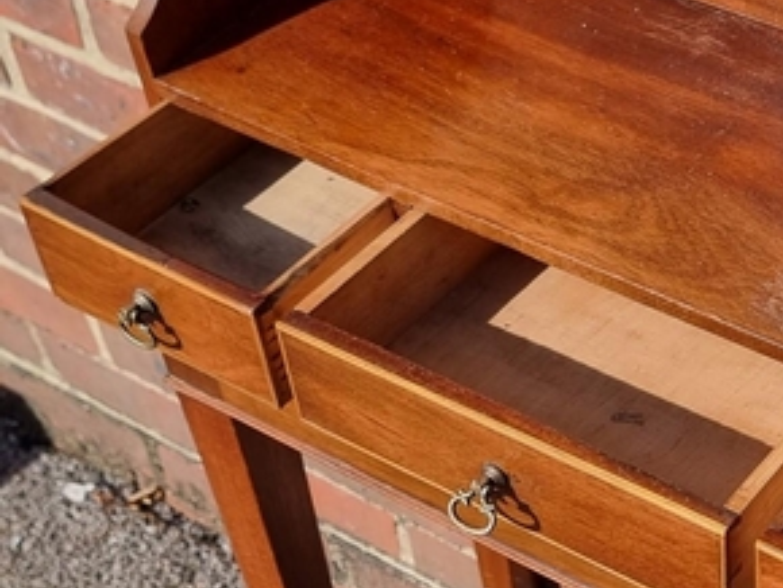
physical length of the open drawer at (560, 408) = 0.30 metres.
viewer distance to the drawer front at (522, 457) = 1.51 metres.
